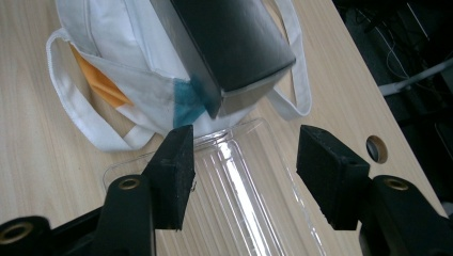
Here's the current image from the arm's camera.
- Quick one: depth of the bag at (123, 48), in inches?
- Maybe 10.3 inches.
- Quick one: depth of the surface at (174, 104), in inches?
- Maybe 7.8 inches.
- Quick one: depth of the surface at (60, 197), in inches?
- Maybe 8.7 inches.
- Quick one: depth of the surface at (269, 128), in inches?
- Maybe 12.9 inches.
